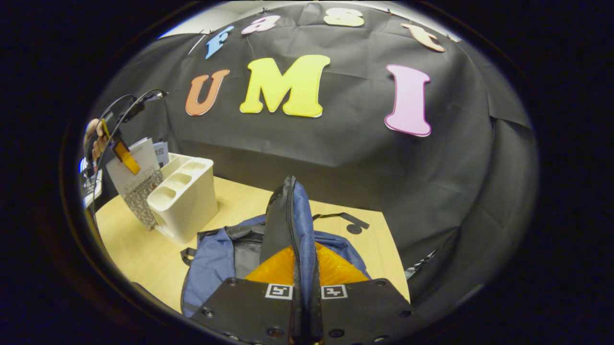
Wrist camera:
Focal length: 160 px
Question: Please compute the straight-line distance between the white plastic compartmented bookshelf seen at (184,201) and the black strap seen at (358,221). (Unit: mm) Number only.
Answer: 536

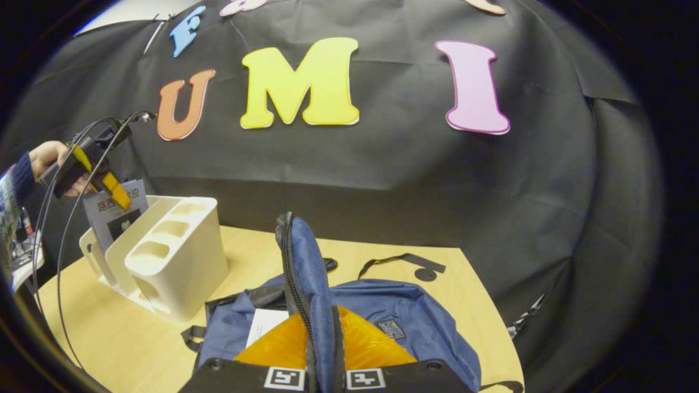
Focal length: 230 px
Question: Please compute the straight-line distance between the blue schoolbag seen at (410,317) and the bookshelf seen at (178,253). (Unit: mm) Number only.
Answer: 397

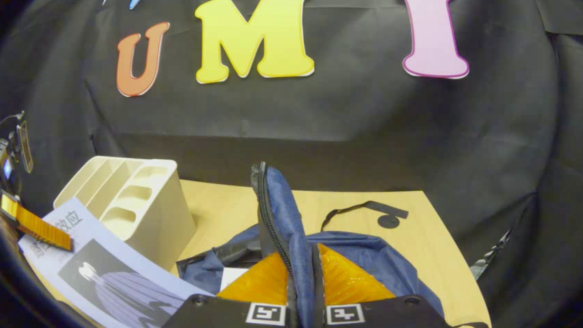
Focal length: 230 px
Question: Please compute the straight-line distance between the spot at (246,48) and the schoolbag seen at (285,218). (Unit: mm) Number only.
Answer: 543

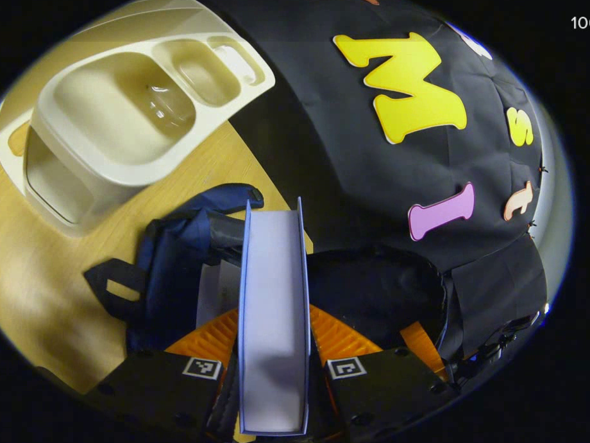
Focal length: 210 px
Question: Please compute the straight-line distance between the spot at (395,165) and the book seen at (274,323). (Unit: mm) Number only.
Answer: 508

